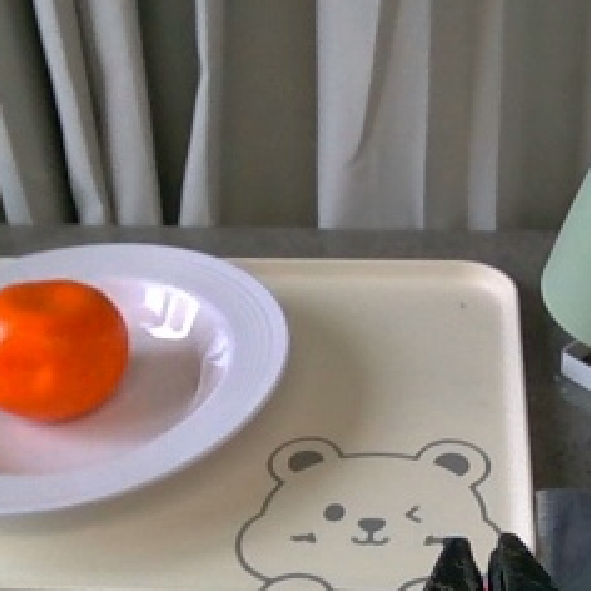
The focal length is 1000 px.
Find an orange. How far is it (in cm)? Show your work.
Position in the image: (48, 341)
Edges: (47, 281), (47, 419)
Size in the image = 419 - 281 = 138 px
True size ≈ 6.6 cm
Distance from the camera = focal length · true size / size in the image = 1000 · 6.6 / 138 = 47.8 cm
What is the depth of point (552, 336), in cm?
56.5
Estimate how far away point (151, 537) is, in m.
0.43
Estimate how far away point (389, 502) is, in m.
0.45
